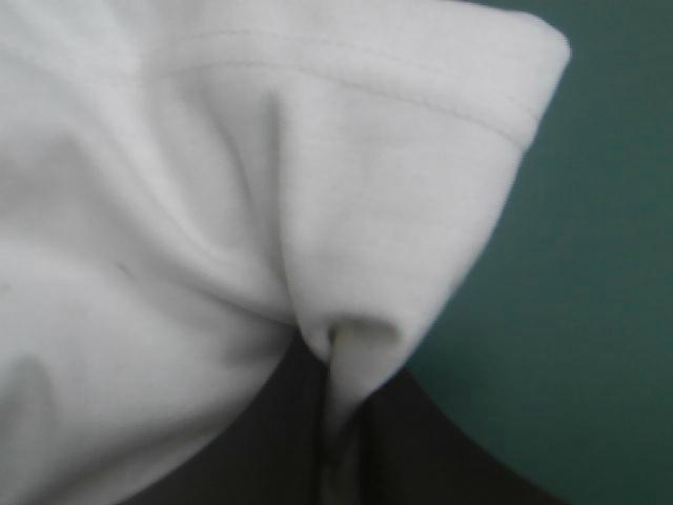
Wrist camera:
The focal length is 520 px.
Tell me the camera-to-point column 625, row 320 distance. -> Looking through the camera, point column 625, row 320 is about 6.2 inches away.
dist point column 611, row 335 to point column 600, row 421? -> The real-world distance between point column 611, row 335 and point column 600, row 421 is approximately 1.0 inches.
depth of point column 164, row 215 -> From the viewpoint of this photo, point column 164, row 215 is 4.9 inches away.
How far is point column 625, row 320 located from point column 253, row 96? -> The Euclidean distance from point column 625, row 320 to point column 253, row 96 measures 5.0 inches.
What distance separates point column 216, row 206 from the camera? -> Point column 216, row 206 sits 5.0 inches from the camera.
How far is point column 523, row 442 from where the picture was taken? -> Looking through the camera, point column 523, row 442 is about 6.1 inches away.
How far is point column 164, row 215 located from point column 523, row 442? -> Measured in 3D, the distance from point column 164, row 215 to point column 523, row 442 is 4.7 inches.
